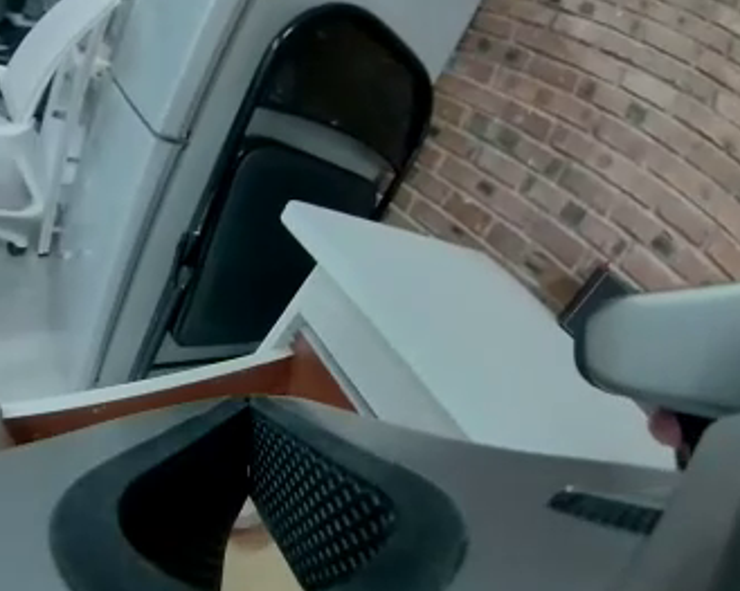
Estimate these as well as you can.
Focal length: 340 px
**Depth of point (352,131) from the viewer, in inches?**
21.3 in

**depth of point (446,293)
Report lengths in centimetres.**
34.5 cm

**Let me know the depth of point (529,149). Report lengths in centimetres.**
69.8 cm

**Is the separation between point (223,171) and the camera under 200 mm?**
nope

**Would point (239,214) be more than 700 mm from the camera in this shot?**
nope

